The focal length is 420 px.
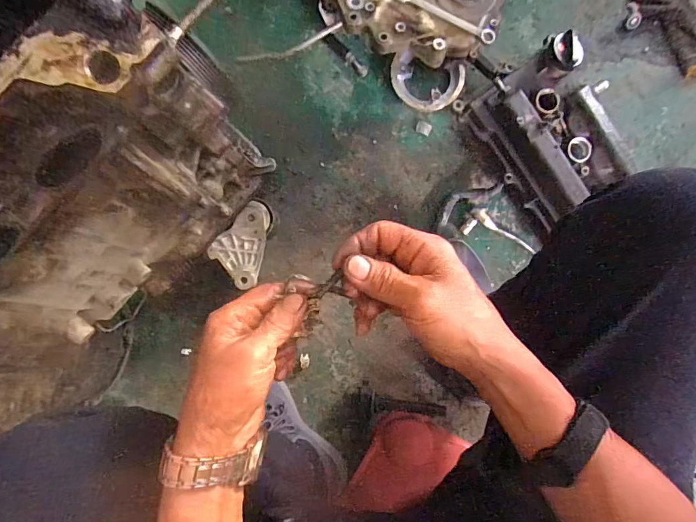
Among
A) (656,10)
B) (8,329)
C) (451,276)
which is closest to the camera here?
(451,276)

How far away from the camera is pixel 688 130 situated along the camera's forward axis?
26.23 inches

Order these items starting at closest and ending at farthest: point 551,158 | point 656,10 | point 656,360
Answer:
point 656,360
point 551,158
point 656,10

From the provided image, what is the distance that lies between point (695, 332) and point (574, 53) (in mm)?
464

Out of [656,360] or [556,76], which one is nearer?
[656,360]

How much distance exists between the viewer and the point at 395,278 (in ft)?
0.87

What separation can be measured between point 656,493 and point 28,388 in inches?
23.69

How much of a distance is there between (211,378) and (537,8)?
785 millimetres

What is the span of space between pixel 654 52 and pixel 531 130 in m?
0.30

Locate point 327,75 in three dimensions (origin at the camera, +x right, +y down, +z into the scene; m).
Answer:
(-0.031, -0.304, 0.710)

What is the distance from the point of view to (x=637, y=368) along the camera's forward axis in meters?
0.32

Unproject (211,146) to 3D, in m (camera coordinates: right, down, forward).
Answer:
(-0.140, -0.118, 0.449)

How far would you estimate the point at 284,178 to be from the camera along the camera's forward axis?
700 mm

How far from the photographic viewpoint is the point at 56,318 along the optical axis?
458mm

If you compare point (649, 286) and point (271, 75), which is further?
point (271, 75)

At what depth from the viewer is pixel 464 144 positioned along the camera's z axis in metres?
0.68

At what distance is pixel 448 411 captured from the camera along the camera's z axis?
0.61m

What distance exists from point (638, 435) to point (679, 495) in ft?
0.22

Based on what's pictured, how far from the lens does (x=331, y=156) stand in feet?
2.31

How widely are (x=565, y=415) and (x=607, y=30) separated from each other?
710mm

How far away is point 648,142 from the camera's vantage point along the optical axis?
67.9 cm

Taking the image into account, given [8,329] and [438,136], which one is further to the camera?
[438,136]

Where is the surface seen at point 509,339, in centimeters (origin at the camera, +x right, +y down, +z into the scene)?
(11.0, 5.3, 27.1)
